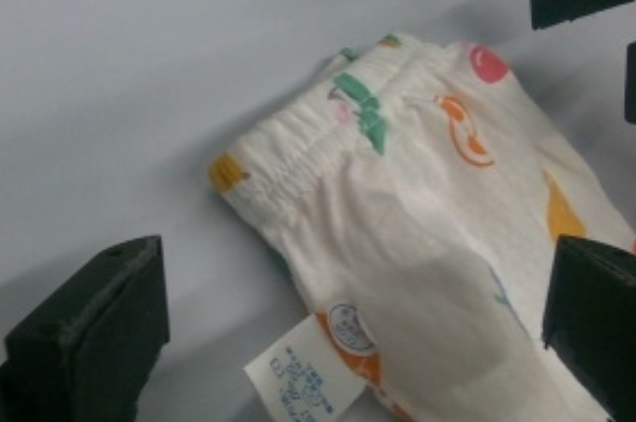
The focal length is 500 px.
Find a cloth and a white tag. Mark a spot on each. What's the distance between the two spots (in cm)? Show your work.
Cloth: at (407, 184), depth ≈ 12.8 cm
White tag: at (307, 384), depth ≈ 11.1 cm
Gap in the image plane ≈ 5.3 cm
Depth gap = 12.8 − 11.1 = 1.7 cm
Total distance = √(gap in the image plane² + depth gap²) = √(5.3² + 1.7²) = 5.6 cm
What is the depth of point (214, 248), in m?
0.130
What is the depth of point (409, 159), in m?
0.134
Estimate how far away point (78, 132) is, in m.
0.130
